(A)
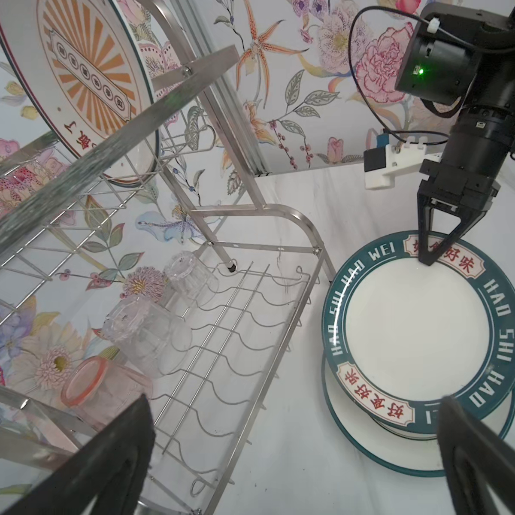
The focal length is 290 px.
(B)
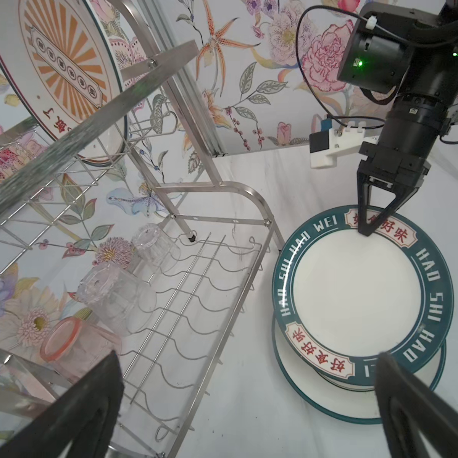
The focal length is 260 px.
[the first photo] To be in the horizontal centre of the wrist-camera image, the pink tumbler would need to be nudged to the right.
